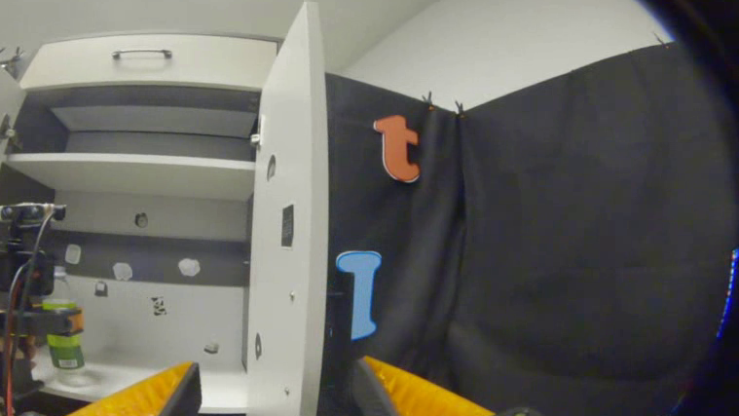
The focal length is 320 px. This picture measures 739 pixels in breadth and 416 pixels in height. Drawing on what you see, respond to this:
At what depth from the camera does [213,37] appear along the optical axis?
18.63 inches

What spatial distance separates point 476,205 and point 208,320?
3.239 ft

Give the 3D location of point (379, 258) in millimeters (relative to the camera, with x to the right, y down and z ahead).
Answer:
(34, 174, 950)

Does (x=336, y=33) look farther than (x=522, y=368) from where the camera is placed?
Yes

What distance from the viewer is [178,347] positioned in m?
0.528

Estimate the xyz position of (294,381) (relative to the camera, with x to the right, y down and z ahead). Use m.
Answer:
(-0.050, 0.154, 0.205)

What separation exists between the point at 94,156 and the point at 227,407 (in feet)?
1.717

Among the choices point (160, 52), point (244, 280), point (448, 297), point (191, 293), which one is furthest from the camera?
point (448, 297)

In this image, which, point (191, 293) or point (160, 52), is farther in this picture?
point (191, 293)

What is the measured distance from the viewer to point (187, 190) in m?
0.553

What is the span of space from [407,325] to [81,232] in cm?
98.7

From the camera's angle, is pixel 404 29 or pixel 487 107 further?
pixel 404 29

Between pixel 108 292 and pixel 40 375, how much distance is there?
0.903ft

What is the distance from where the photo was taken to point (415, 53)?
1.789 meters

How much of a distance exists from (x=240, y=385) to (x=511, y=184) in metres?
1.064

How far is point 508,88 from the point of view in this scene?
1228 mm

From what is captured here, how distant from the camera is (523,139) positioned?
103.5cm

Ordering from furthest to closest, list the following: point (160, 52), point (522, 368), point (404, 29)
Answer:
point (404, 29) → point (522, 368) → point (160, 52)

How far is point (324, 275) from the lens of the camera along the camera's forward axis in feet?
0.709

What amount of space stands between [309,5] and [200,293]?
2.115 ft

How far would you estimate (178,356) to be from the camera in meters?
0.523

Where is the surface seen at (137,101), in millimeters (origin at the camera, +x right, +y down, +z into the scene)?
(-413, -248, 440)

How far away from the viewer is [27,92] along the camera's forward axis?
264 mm
